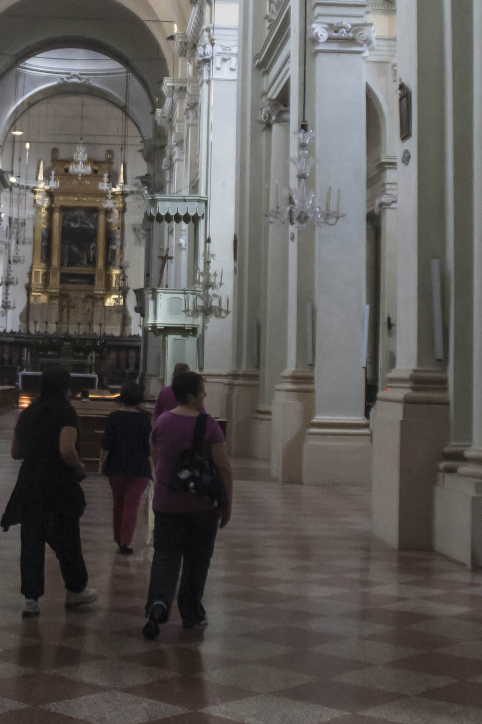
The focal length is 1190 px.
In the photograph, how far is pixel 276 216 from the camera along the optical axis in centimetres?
1247

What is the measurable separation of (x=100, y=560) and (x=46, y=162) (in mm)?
41277

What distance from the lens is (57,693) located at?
4315mm

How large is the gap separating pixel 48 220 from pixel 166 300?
78.9 feet

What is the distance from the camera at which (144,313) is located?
110 feet

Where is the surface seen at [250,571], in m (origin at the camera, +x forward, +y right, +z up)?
(7.17, 0.05, -1.20)

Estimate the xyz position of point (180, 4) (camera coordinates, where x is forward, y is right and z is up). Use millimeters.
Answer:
(30555, -1574, 9376)

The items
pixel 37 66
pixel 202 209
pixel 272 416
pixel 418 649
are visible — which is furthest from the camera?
pixel 37 66

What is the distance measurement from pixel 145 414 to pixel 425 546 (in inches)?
82.0

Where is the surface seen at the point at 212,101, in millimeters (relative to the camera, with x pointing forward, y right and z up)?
(22386, -538, 4951)

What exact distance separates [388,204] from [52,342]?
82.8 feet

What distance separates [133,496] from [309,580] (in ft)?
4.81

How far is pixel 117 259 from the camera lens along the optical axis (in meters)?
46.3

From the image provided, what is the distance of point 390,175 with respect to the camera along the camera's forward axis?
2024cm

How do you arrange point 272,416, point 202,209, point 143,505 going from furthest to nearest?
point 202,209 > point 272,416 > point 143,505

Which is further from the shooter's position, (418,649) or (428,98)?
(428,98)

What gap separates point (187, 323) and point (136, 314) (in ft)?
73.3

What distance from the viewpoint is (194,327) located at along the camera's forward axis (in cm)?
2292

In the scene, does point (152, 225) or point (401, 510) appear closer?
point (401, 510)

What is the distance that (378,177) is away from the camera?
21714mm

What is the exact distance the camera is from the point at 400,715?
420 cm

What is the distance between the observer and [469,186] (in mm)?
8003

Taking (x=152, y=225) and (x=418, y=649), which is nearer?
(x=418, y=649)
